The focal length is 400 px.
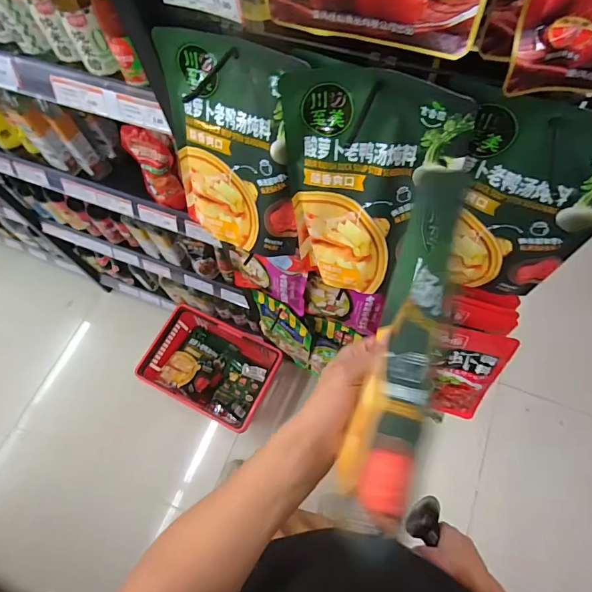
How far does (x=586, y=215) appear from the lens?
383 mm

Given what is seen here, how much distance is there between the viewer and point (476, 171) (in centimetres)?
40.2

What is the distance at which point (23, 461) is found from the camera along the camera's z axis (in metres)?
1.686

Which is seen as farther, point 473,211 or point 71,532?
point 71,532

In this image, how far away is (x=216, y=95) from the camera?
1.447 feet

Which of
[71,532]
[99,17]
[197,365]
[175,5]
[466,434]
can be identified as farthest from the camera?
[71,532]

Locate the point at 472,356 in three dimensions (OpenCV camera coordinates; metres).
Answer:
(0.264, 0.091, 0.602)

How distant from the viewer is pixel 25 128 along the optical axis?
2.542 feet

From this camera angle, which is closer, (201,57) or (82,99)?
(201,57)

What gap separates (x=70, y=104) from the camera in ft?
1.912

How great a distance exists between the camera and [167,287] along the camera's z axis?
4.491 ft

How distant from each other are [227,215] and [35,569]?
6.199 feet

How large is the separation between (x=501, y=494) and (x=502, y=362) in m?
1.731

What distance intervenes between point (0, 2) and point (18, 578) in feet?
6.466

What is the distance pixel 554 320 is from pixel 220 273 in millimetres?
1850

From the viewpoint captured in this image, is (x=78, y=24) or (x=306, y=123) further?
(x=78, y=24)

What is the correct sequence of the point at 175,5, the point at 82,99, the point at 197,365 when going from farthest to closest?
the point at 197,365, the point at 82,99, the point at 175,5

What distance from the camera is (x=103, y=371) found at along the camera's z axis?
1951 millimetres

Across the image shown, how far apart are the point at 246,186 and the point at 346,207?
5.15 inches

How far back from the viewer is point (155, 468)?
1971mm

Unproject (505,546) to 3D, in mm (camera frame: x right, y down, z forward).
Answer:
(948, 1133, 1831)

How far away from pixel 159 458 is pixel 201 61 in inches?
77.38

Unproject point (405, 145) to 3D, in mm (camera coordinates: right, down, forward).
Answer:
(110, -152, 404)
